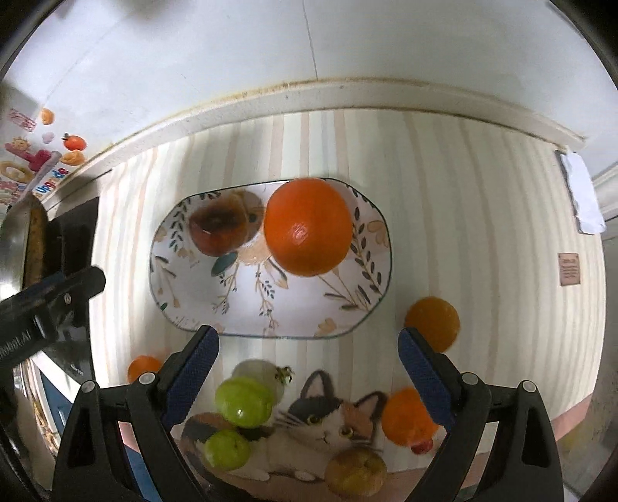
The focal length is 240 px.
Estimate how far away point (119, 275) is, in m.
0.29
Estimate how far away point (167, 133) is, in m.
0.29
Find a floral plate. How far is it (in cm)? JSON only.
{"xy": [241, 293], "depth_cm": 24.7}
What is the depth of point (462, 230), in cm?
22.7
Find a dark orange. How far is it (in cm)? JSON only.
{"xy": [308, 220], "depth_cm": 17.4}
